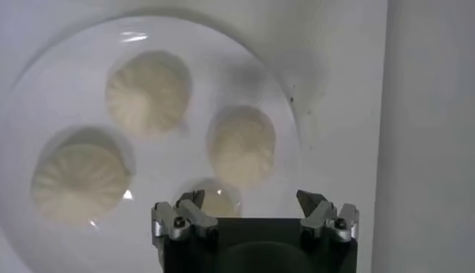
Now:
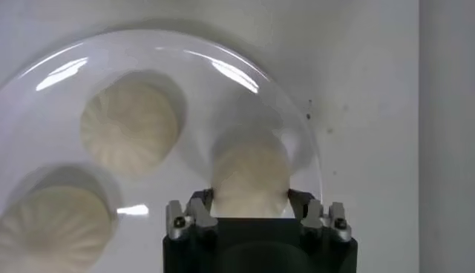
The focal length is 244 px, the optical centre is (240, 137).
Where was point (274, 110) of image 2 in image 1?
[265, 90]
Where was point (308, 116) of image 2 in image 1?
[291, 99]
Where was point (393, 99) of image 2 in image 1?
[362, 87]
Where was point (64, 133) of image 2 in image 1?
[88, 99]
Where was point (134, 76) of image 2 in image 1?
[149, 54]
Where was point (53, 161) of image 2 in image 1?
[78, 123]
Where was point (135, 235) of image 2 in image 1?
[145, 189]
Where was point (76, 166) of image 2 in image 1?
[97, 128]
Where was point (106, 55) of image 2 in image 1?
[127, 35]
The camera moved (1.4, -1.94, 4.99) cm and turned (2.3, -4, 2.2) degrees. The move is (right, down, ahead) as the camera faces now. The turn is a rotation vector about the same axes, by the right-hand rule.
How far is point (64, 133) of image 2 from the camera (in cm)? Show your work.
In image 1: (88, 99)
Lens distortion: small
Without the rotation = (88, 99) rotated by (-2.3, 4, -2.2) degrees = (110, 116)
Parallax in x = 110 − 64 = 46 px
Pixels from centre = 110 − 240 = -130 px
Depth = (focal length × move right − pixels from centre × move ahead) / parallax = (244 × 1.4 − (-130) × 4.99) / 46 = (341.6 − (-648.7)) / 46 = 990.3 / 46 = 21.5 cm
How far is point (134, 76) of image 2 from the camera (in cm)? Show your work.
In image 1: (149, 54)
Lens distortion: small
Without the rotation = (149, 54) rotated by (-2.3, 4, -2.2) degrees = (166, 70)
Parallax in x = 166 − 134 = 32 px
Pixels from centre = 166 − 240 = -74 px
Depth = (focal length × move right − pixels from centre × move ahead) / parallax = (244 × 1.4 − (-74) × 4.99) / 32 = (341.6 − (-369.26)) / 32 = 710.86 / 32 = 22.2 cm
